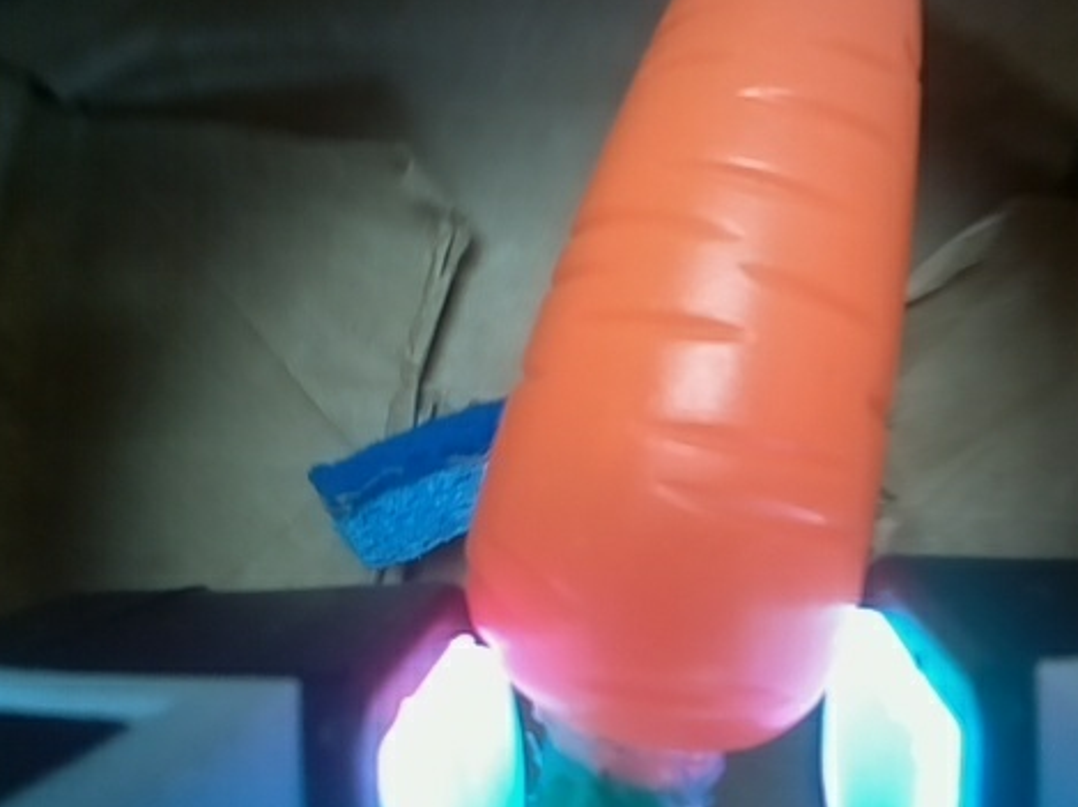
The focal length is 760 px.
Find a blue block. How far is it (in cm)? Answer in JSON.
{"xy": [407, 495], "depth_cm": 13.9}
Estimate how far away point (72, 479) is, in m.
0.168
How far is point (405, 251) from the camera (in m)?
0.172
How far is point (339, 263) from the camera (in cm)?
17.2
